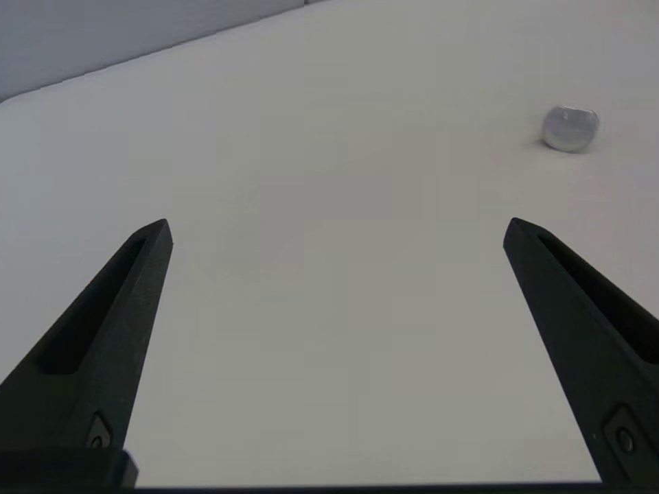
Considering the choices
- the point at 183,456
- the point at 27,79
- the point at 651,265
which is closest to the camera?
the point at 183,456

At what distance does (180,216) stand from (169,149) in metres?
0.09

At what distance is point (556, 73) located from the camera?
0.40m

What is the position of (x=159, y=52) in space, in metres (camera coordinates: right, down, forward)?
(-0.211, -0.241, 0.540)

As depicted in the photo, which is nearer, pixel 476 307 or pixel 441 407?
pixel 441 407

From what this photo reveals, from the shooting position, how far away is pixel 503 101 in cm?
38.9

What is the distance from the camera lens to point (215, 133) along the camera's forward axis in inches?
16.95

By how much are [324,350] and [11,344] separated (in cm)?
24.4

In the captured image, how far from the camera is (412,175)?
35.7 centimetres

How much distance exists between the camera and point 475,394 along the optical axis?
0.832 ft

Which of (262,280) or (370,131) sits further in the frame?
(370,131)

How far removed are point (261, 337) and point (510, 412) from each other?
0.515ft

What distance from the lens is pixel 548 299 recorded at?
0.329 feet

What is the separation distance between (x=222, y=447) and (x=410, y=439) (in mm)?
111

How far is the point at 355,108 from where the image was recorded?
0.42 meters

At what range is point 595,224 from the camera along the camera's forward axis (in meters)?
0.30

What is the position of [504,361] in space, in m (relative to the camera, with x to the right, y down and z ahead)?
(0.102, 0.067, 0.262)

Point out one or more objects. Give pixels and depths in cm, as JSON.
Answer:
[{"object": "capsule", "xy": [569, 128], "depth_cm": 33.1}]
